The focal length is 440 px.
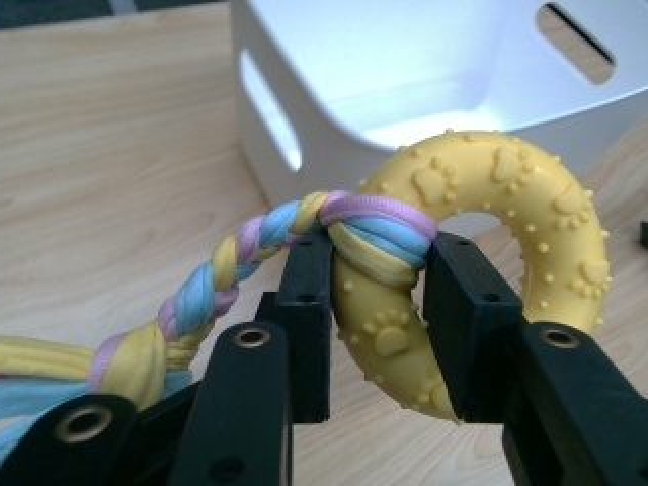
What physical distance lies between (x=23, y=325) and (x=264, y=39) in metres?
0.21

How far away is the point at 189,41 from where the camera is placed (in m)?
0.41

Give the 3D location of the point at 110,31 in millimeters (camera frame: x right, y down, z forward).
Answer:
(-191, -190, 397)

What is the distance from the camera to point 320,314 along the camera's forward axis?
0.07 meters

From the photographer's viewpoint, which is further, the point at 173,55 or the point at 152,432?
the point at 173,55

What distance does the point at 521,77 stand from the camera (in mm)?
378

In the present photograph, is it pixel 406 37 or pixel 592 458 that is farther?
pixel 406 37

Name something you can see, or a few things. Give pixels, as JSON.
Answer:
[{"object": "braided rope", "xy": [211, 278]}]

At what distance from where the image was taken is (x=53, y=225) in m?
0.29

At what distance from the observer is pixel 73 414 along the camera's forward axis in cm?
5.8

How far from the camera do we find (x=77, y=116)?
34.3cm

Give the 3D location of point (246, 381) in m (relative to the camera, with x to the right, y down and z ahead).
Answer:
(-0.011, 0.019, 0.061)

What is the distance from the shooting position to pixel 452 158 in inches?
3.75

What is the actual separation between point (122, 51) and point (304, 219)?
37.0 centimetres

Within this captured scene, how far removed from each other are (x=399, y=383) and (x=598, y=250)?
53mm

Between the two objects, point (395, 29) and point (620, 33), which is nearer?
point (620, 33)

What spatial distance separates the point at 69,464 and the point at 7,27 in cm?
159.9

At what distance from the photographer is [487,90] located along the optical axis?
41.3cm
